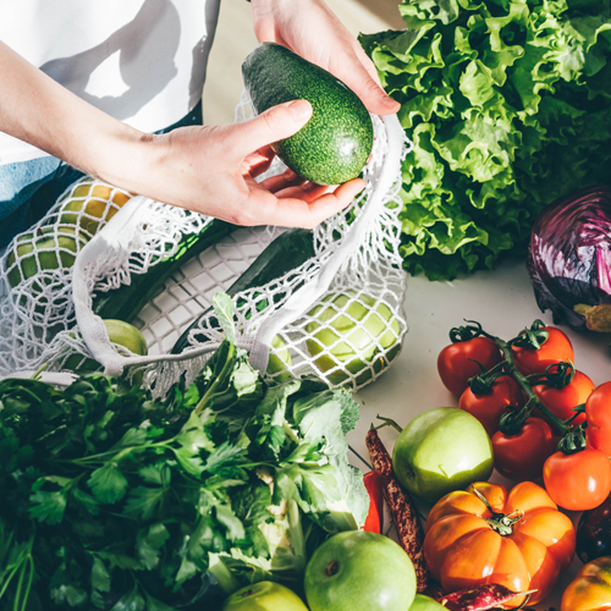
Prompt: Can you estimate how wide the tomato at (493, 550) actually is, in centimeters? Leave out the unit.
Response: 9.7

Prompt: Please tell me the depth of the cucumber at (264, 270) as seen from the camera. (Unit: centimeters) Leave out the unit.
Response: 66.9

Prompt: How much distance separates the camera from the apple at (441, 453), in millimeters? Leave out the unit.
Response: 558

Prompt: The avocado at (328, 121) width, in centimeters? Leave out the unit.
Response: 6.8

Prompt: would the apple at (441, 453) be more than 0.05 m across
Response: Yes.

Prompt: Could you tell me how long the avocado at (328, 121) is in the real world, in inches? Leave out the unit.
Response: 4.6

